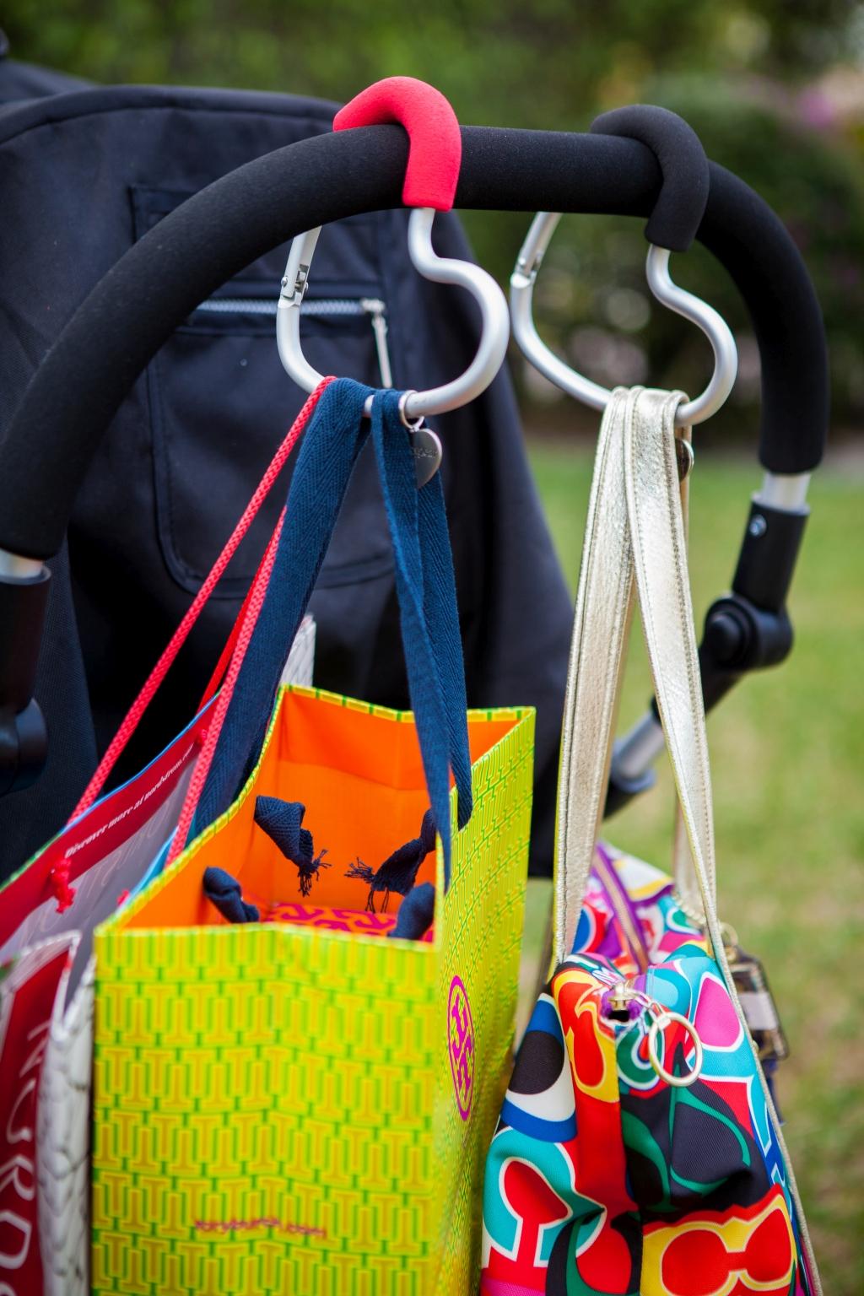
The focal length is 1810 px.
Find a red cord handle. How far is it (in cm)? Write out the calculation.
Pixel: (195, 612)
Opposite edges: (70, 822), (331, 379)
Span in pixels = sqrt((331 - 70)^2 + (822 - 379)^2) = 514 px
Actual span: about 23.1 cm
Distance = focal length * actual span / span in pixels = 1810 * 23.1 / 514 = 81.3 cm
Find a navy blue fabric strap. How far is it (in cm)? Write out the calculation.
Pixel: (412, 592)
Opposite edges: (365, 391), (447, 877)
Span in pixels = sqrt((447 - 365)^2 + (877 - 391)^2) = 493 px
Actual span: about 21.6 cm
Distance = focal length * actual span / span in pixels = 1810 * 21.6 / 493 = 79.3 cm
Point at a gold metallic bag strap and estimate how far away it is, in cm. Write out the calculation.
Pixel: (683, 672)
Opposite edges: (638, 393), (819, 1287)
Span in pixels = sqrt((819 - 638)^2 + (1287 - 393)^2) = 912 px
Actual span: about 43.5 cm
Distance = focal length * actual span / span in pixels = 1810 * 43.5 / 912 = 86.3 cm
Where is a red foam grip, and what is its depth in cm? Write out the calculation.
Pixel: (421, 135)
Opposite edges: (375, 82), (455, 196)
Span in pixels = sqrt((455 - 375)^2 + (196 - 82)^2) = 139 px
Actual span: about 6.0 cm
Distance = focal length * actual span / span in pixels = 1810 * 6.0 / 139 = 78.1 cm
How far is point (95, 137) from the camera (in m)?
0.977
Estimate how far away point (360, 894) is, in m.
0.897
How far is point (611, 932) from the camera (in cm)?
96.2
